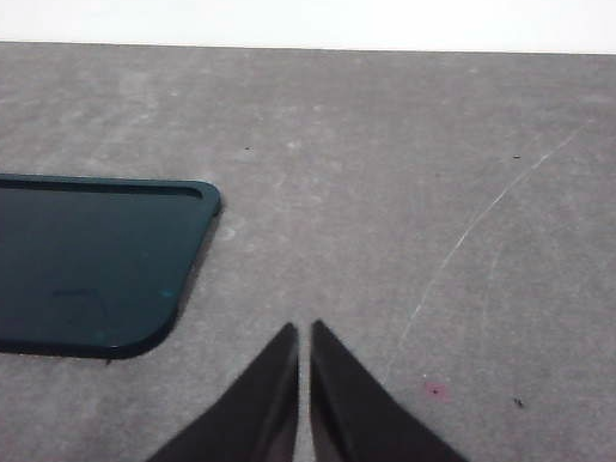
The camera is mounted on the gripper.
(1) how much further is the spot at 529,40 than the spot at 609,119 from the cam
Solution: 14.9 cm
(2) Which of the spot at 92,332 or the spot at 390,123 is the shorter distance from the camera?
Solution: the spot at 92,332
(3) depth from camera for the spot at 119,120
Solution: 50.4 cm
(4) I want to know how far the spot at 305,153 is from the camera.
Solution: 45.0 cm
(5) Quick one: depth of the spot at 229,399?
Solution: 8.8 cm
